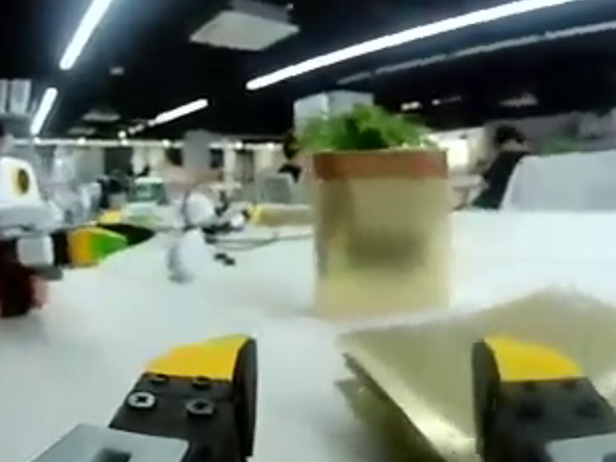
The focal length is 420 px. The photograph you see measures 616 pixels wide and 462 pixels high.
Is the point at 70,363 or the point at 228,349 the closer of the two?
the point at 228,349

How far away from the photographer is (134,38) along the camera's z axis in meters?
4.207

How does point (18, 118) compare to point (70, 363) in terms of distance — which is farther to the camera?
point (18, 118)

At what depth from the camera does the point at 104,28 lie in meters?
3.927

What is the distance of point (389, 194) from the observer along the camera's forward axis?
36.8 centimetres

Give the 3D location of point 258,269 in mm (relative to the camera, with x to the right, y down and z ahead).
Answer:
(-72, 57, 610)

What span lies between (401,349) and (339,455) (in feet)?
0.198

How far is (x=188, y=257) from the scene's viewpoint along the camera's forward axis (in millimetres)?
579

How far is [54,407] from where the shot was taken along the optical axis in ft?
0.669

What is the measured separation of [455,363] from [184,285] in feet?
1.339

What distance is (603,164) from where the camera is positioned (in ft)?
3.376

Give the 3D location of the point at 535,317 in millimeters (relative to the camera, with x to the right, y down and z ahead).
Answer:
(126, 54, 213)

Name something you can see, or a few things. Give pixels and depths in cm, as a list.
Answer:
- upright gold mask box (379, 224): 37.4 cm

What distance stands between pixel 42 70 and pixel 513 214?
232.80 inches

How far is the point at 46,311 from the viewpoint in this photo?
1.239 ft

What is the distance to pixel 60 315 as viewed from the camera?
0.369 metres

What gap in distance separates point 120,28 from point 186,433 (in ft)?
16.121

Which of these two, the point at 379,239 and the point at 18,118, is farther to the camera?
the point at 18,118
